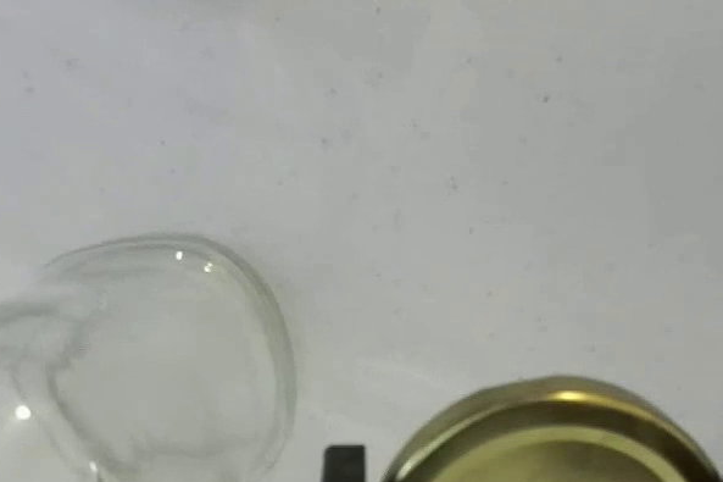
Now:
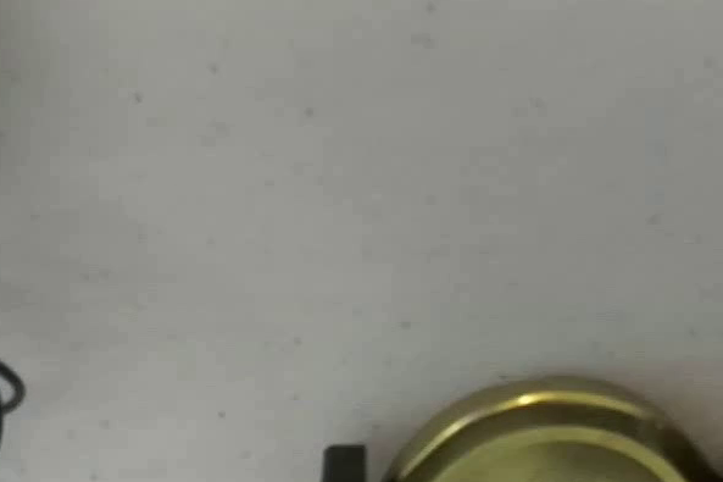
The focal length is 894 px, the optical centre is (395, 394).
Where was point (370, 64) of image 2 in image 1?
out of view
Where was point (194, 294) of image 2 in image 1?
out of view
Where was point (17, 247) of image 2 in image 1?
out of view
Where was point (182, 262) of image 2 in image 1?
out of view
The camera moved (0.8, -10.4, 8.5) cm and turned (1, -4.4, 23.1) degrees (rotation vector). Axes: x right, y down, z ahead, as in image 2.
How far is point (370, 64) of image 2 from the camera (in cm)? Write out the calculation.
In image 1: out of view, so can't triangulate
Estimated depth ≈ 14.7 cm
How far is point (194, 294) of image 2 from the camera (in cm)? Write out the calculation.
In image 1: out of view, so can't triangulate
Estimated depth ≈ 16.4 cm
